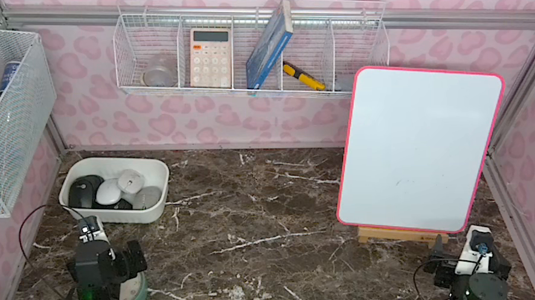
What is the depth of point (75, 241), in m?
1.046
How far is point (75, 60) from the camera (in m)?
1.075
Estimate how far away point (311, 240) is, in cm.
104.4
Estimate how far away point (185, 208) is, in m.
1.107
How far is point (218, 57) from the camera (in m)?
0.968
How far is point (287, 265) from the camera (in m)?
0.999
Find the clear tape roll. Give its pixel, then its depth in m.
(155, 76), 0.992 m
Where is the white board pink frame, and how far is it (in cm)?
(414, 148), 92.9 cm
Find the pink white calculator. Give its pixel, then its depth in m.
(211, 62), 0.968 m
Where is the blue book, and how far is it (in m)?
(264, 59), 0.921 m
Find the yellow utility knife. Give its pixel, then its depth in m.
(306, 79), 0.995 m
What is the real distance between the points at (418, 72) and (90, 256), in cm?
68.7
